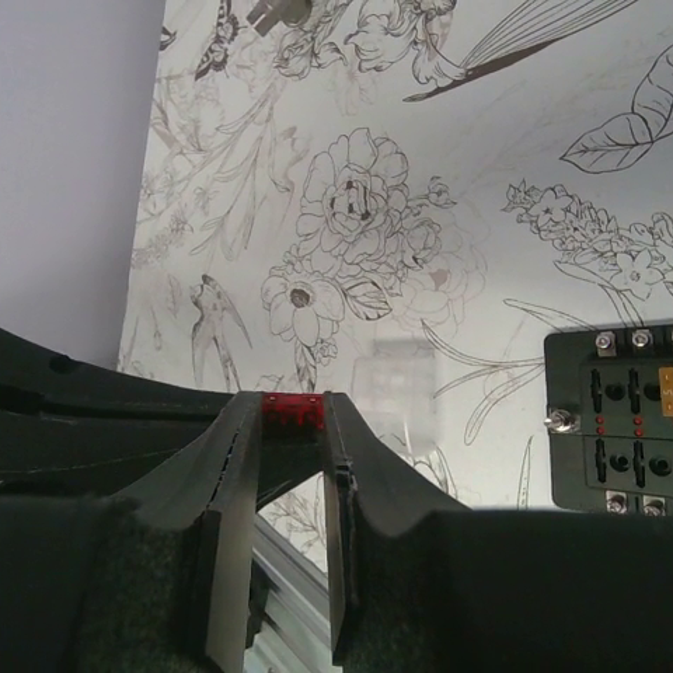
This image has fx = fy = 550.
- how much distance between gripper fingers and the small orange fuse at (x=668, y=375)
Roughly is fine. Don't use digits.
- one hundred sixty-two millimetres
